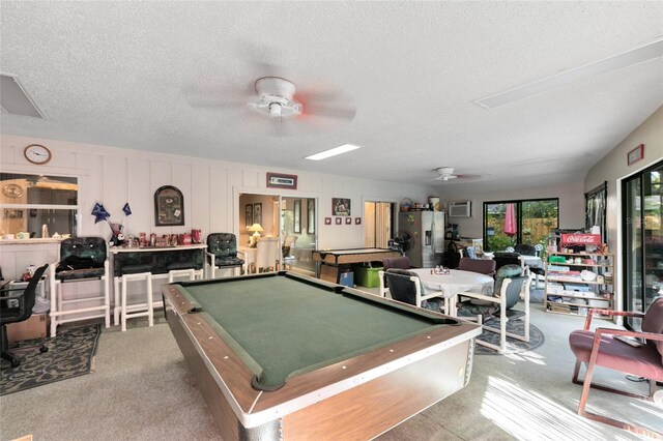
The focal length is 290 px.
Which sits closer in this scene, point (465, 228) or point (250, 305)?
point (250, 305)

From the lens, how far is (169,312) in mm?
2539

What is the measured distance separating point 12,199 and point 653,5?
660 cm

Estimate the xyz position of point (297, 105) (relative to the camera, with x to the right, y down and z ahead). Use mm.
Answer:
(-311, -1066, 2688)

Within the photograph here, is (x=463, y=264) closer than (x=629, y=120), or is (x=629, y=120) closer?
(x=629, y=120)

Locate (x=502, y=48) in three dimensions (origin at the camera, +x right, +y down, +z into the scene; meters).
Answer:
(1.12, -1.12, 1.90)

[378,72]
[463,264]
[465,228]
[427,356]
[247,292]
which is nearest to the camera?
[427,356]

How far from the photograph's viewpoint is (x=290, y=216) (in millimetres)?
7121

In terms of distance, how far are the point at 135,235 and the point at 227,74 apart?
3778 millimetres

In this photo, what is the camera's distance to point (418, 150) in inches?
185

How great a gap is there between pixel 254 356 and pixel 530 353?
3297 millimetres

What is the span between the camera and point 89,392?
2.52 m

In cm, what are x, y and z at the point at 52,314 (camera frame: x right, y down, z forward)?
(-352, 118, 367)

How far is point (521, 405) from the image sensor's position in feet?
7.66

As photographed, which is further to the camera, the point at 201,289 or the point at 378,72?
the point at 201,289

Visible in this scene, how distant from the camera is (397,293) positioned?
3543mm

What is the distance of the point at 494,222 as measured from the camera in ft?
29.8

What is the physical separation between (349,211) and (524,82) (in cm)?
542

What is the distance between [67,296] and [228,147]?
324cm

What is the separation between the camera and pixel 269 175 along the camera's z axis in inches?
243

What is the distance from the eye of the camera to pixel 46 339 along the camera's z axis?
3.67 m

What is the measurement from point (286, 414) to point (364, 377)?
35 cm

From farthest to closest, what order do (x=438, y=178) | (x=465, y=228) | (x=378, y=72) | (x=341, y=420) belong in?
1. (x=465, y=228)
2. (x=438, y=178)
3. (x=378, y=72)
4. (x=341, y=420)
